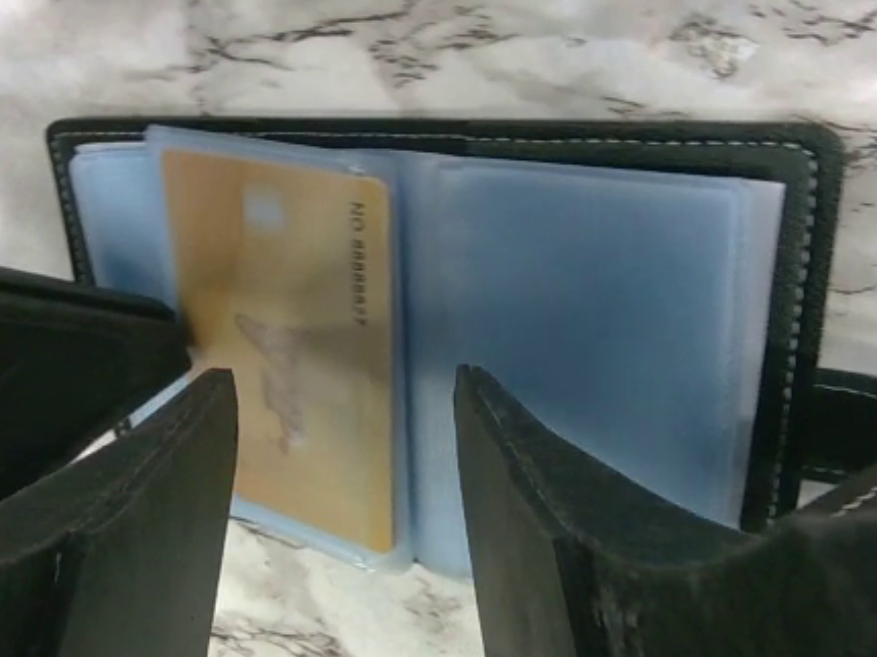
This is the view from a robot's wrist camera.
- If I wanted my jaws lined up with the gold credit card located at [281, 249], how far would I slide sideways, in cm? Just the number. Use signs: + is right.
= -1.2
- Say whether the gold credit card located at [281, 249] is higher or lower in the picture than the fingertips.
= higher
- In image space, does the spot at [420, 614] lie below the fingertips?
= yes
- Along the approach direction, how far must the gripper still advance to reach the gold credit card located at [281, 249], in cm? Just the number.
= 2.7
